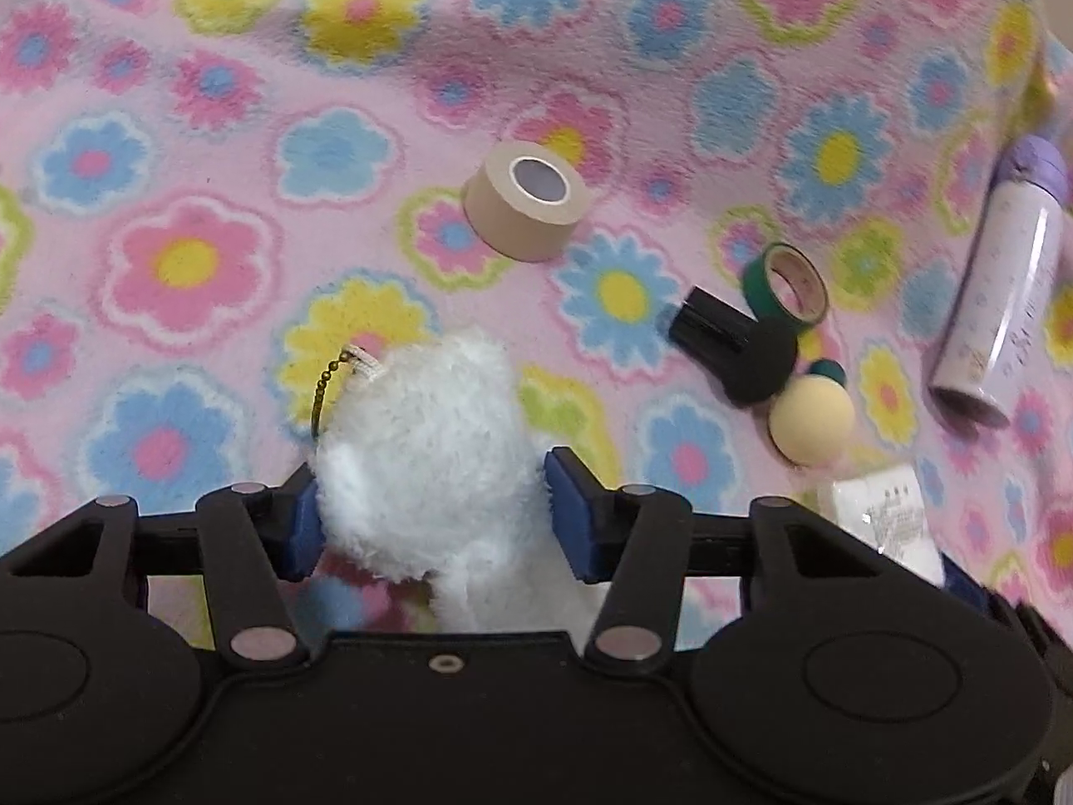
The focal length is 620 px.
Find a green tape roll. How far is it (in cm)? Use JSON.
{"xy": [785, 293], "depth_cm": 29.5}
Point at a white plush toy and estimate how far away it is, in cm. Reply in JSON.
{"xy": [422, 439], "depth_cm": 12.3}
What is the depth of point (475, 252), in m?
0.248
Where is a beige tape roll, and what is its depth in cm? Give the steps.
Pixel: (526, 200)
Edge pixels: (476, 171), (573, 232)
Size in the image = sqrt((573 - 476)**2 + (232 - 171)**2) = 115 px
Real size ~ 4.6 cm
Depth = focal length * real size / size in the image = 620 * 4.6 / 115 = 24.8 cm
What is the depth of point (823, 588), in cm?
6.3
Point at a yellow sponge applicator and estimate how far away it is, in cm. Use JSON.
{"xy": [811, 421], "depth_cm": 21.6}
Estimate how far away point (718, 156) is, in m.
0.286
